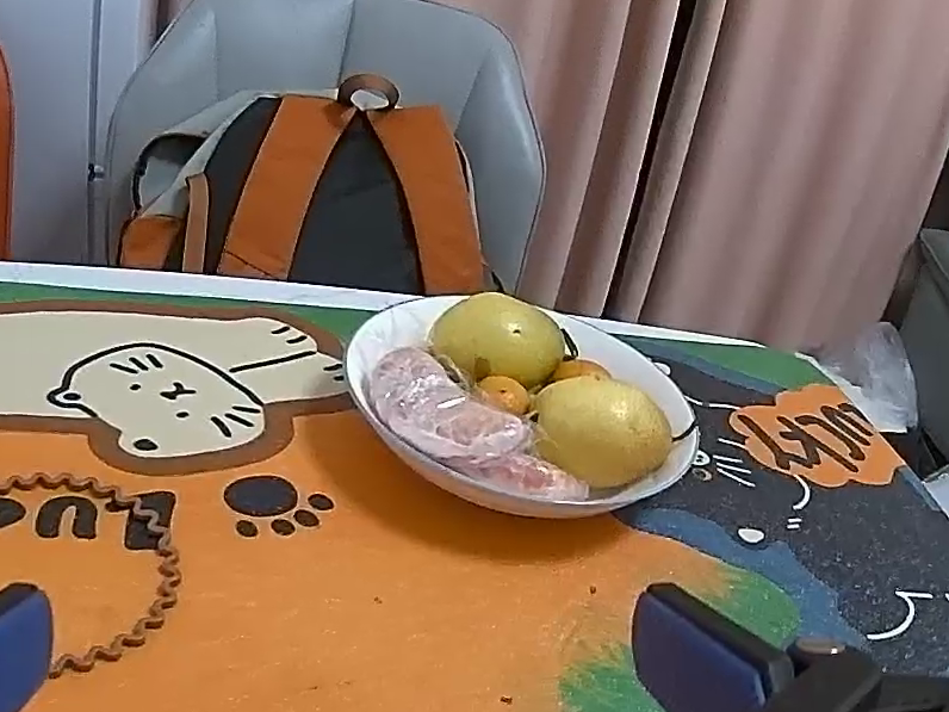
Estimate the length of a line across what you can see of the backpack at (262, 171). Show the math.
Real span: about 34.7 cm
Edge pixels: (139, 160), (471, 191)
Span in the image = sqrt((471 - 139)^2 + (191 - 160)^2) = 333 px
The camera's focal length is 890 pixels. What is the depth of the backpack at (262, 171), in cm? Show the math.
Distance = focal length * real span / span in the image = 890 * 34.7 / 333 = 92.7 cm
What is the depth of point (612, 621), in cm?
40.2
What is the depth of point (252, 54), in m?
0.95
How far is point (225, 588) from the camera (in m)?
0.39
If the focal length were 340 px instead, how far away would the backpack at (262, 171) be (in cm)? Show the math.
Distance = focal length * real span / span in the image = 340 * 34.7 / 333 = 35.4 cm
